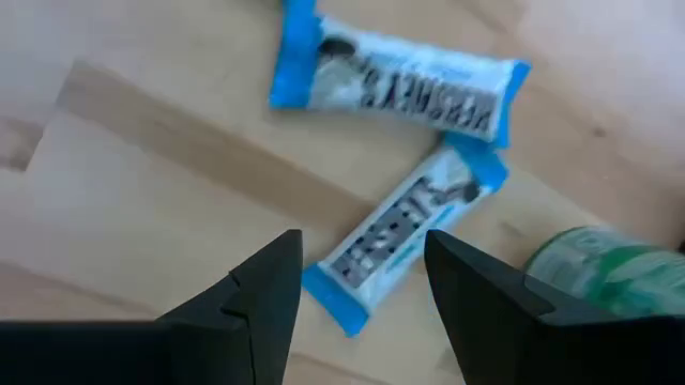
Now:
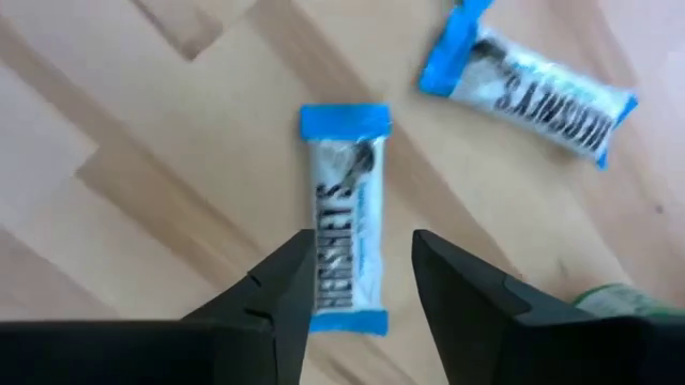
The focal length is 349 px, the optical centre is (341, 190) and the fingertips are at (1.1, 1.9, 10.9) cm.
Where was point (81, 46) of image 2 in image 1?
out of view
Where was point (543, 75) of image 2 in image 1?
[403, 63]
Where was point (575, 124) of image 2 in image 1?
[454, 108]
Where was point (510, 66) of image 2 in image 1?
[362, 61]
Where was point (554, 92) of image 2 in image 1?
[421, 80]
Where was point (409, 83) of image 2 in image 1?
[267, 106]
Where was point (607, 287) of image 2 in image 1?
[565, 233]
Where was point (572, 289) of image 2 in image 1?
[528, 247]
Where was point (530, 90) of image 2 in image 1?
[393, 82]
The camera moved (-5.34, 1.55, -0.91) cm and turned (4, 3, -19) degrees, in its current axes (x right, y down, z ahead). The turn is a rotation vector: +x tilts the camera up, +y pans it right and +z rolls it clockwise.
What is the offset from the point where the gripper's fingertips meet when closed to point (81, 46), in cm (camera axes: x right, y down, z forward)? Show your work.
Match in image 1: out of view, so can't triangulate
Depth by eye ≈ 11.7 cm
Right of the camera = (x - centre x) * depth / focal length = (81 - 341) * 11.7 / 349 = -8.7 cm
Down from the camera = (y - centre y) * depth / focal length = (46 - 190) * 11.7 / 349 = -4.8 cm
Offset = (right, down, depth) - fingertips = (-8.7, -4.8, 11.7) - (1.1, 1.9, 10.9) = (-9.8, -6.7, 0.8) cm
Between the fingers? no
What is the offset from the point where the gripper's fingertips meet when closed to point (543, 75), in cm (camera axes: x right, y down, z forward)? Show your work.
Match in image 1: (403, 63)
Lens distortion: small
With the camera's turn undone = (403, 63) rotated by (-4, -3, 19) degrees = (416, 114)
Shift in x = 416 - 543 = -127 px
Pixels from centre = 416 - 341 = 75 px
Depth = (focal length * move right - pixels from centre * move ahead) / shift = (349 * (-5.34) - 75 * (-0.91)) / (-127) = (-1863.66 - (-68.25)) / (-127) = -1795.41 / (-127) = 14.1 cm
Right of the camera = (x - centre x) * depth / focal length = (543 - 341) * 14.1 / 349 = 8.2 cm
Down from the camera = (y - centre y) * depth / focal length = (75 - 190) * 14.1 / 349 = -4.6 cm
Offset = (right, down, depth) - fingertips = (8.2, -4.6, 14.1) - (1.1, 1.9, 10.9) = (7.1, -6.5, 3.2) cm
Between the fingers? no
